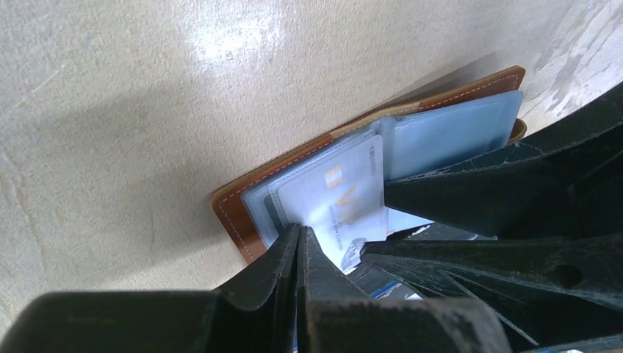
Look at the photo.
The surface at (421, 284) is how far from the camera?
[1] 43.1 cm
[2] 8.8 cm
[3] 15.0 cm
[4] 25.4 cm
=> [3]
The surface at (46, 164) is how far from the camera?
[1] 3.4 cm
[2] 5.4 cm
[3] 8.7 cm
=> [3]
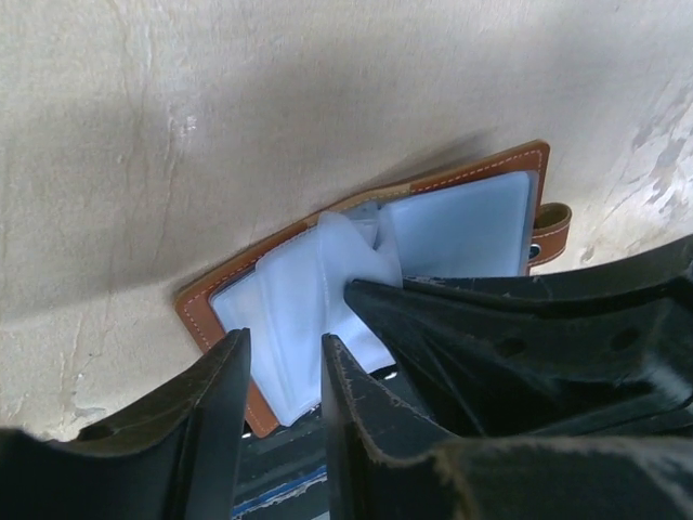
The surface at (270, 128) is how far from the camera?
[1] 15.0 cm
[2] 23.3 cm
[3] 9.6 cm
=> [1]
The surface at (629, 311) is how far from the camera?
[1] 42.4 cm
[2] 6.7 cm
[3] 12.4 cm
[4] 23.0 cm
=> [3]
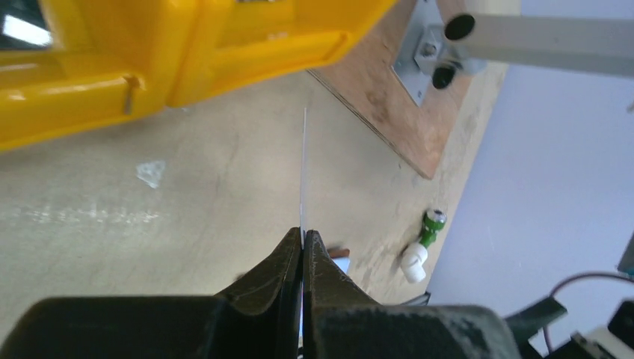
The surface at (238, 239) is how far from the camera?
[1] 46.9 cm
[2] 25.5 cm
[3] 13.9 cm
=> [2]
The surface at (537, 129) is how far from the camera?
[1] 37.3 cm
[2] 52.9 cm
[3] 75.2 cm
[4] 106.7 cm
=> [3]
